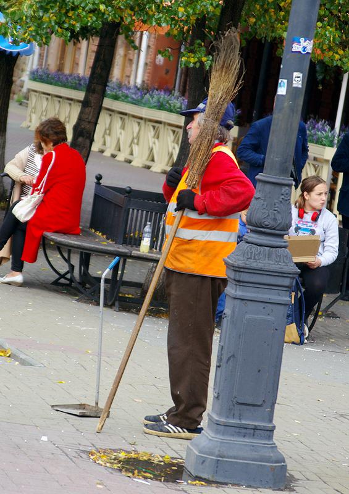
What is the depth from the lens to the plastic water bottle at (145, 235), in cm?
1779.6
